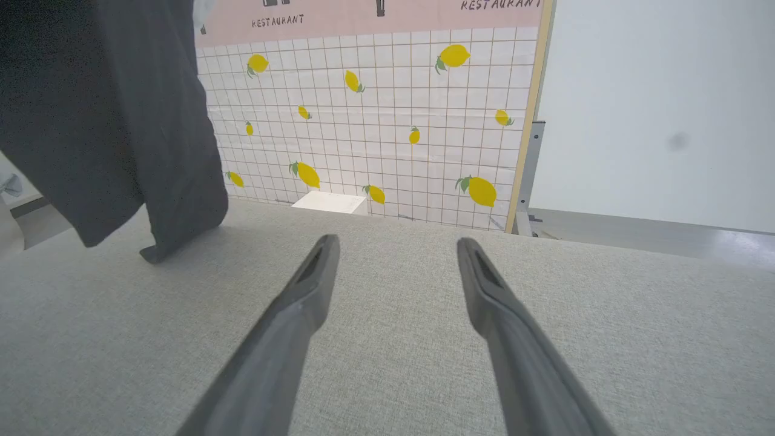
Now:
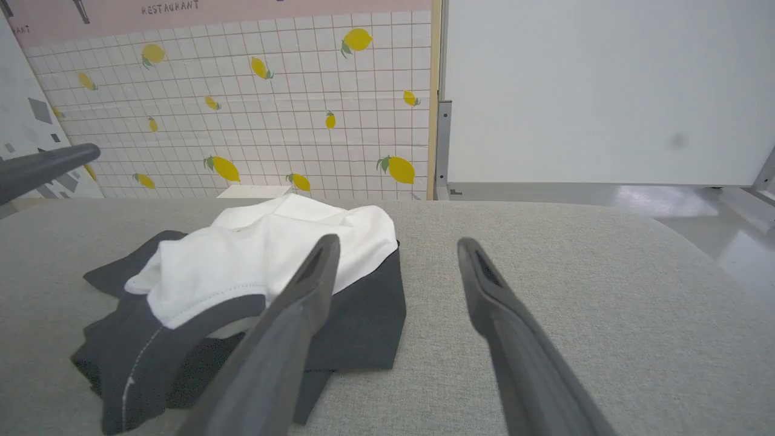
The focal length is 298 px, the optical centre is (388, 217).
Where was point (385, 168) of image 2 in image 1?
[464, 188]
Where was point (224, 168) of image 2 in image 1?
[307, 174]
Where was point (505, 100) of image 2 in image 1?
[608, 125]
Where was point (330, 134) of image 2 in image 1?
[412, 149]
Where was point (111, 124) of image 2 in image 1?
[214, 125]
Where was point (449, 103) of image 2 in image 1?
[542, 124]
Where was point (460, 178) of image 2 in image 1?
[544, 205]
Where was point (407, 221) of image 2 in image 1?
[515, 262]
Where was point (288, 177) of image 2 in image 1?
[365, 188]
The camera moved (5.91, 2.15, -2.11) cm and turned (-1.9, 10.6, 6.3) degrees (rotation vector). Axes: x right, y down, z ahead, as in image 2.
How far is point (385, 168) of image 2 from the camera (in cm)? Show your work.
Match in image 1: (464, 188)
Lens distortion: small
With the camera's turn undone = (464, 188) rotated by (1.9, -10.6, -6.3) degrees = (404, 174)
Disparity in x = 404 - 385 = 19 px
Pixels from centre = 404 - 388 = 16 px
Depth = (focal length · move right - pixels from centre · move ahead) / disparity = (298 · 5.91 - 16 · (-2.11)) / 19 = (1761.18 - (-33.76)) / 19 = 1794.94 / 19 = 94.5 cm
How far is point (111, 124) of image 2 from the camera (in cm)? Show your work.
Match in image 1: (214, 125)
Lens distortion: too large to triangulate
Depth ≈ 94.5 cm
